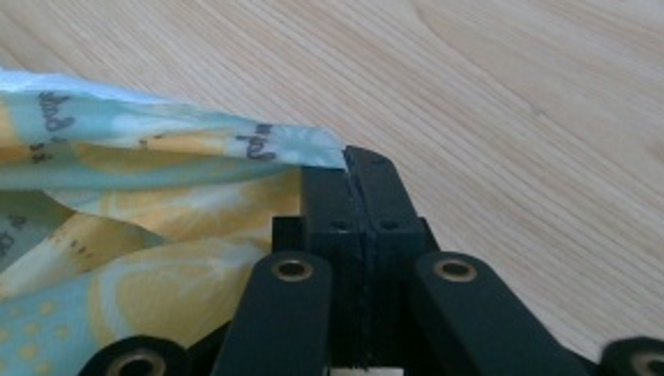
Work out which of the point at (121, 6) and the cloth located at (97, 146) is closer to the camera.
That would be the cloth located at (97, 146).
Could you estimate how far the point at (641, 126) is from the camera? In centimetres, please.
16.4 centimetres or so.
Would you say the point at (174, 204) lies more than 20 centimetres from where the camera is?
no
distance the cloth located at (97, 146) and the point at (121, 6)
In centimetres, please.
Roughly 10.2 centimetres.
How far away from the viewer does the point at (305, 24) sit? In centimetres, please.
Somewhere near 18.4 centimetres.
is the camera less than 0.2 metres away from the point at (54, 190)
yes
